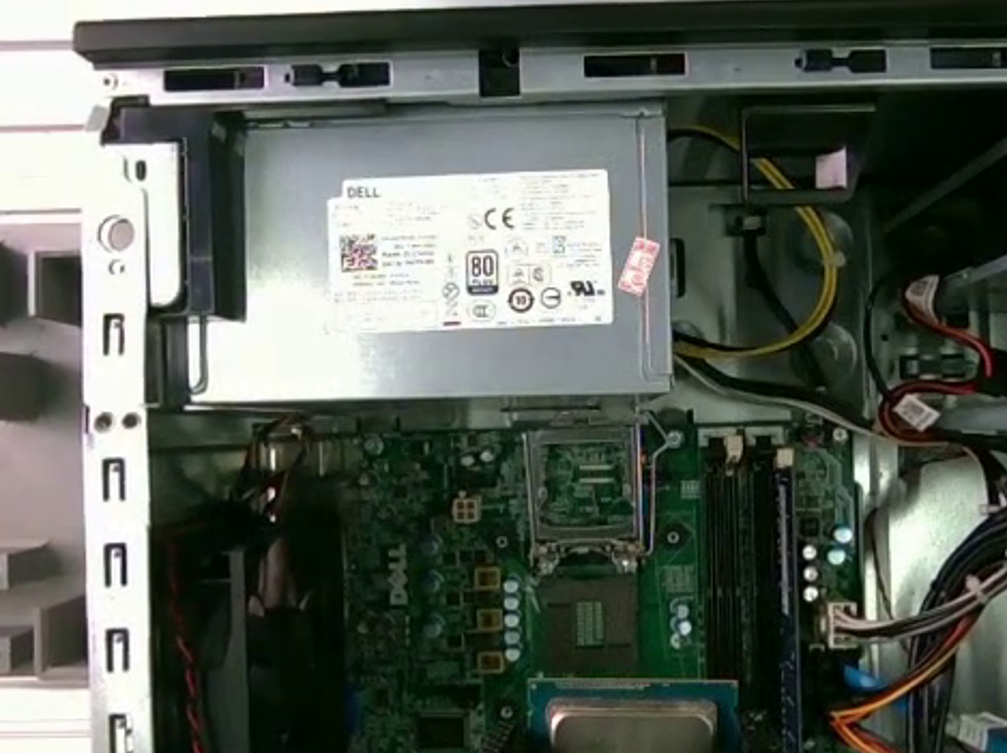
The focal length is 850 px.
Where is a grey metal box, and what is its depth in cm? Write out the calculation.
Position in the image: (318, 337)
Edge pixels: (248, 258), (665, 247)
Span in the image = √((665 − 248)² + (258 − 247)²) = 417 px
Actual span ≈ 11.5 cm
Depth = focal length × actual span ÷ span in the image = 850 × 11.5 ÷ 417 = 23.4 cm
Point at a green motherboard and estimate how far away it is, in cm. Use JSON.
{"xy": [638, 552], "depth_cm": 36.9}
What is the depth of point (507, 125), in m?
0.232
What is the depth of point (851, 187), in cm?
23.4
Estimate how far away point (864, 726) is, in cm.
34.2
